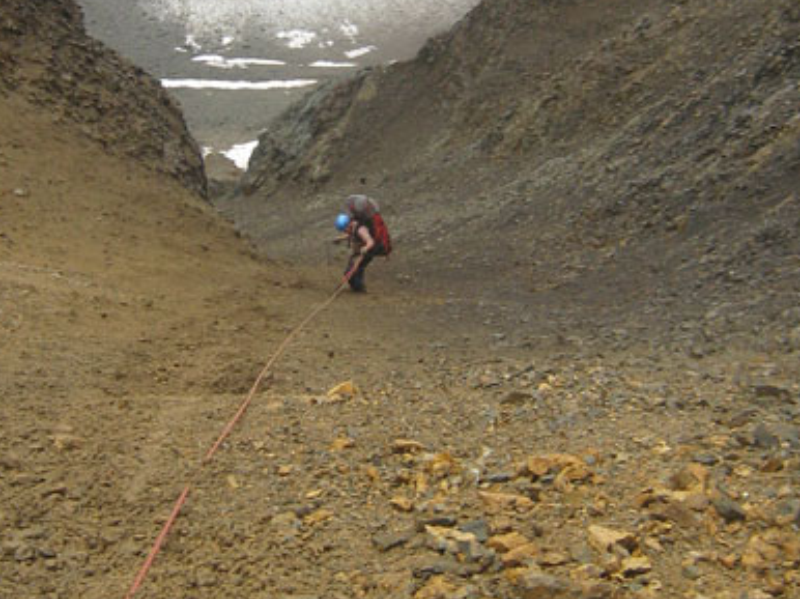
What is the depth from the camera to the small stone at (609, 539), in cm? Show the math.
Edges: (586, 539), (637, 539)
True size across the view ≈ 18.4 cm
Apparent size = 637 - 586 = 51 px
Focal length ≈ 1090 px
Depth = focal length · true size / apparent size = 1090 · 18.4 / 51 = 393.3 cm
